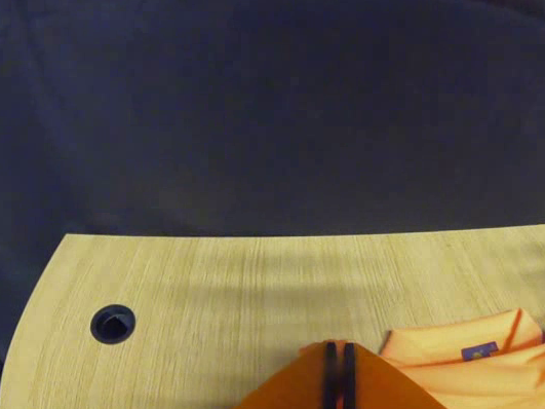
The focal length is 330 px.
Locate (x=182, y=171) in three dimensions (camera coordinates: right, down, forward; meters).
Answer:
(-0.096, -0.039, 0.333)

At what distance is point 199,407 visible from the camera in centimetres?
23.0

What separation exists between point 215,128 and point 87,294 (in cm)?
27.3

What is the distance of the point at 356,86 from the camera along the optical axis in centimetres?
25.3

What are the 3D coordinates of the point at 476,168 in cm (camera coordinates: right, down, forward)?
(21.6, -4.6, 29.9)

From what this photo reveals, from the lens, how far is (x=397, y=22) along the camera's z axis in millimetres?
206

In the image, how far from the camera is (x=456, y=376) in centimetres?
20.8

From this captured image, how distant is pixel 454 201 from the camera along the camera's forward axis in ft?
1.11

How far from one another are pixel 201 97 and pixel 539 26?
313 mm

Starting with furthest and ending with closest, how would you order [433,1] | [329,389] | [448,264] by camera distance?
1. [448,264]
2. [433,1]
3. [329,389]

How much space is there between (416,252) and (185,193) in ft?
0.91

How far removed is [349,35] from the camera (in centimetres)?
22.1

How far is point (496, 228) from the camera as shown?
0.37 metres

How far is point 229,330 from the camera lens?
300 millimetres

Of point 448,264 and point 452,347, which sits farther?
point 448,264

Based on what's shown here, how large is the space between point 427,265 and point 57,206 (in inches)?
18.98

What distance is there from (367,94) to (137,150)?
233 millimetres

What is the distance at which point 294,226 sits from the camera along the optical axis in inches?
15.23

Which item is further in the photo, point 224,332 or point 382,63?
point 224,332

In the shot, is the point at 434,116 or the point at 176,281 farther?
the point at 176,281

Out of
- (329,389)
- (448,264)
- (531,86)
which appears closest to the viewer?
(329,389)

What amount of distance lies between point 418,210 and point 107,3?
40.8cm

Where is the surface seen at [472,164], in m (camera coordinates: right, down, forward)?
(0.209, -0.049, 0.298)
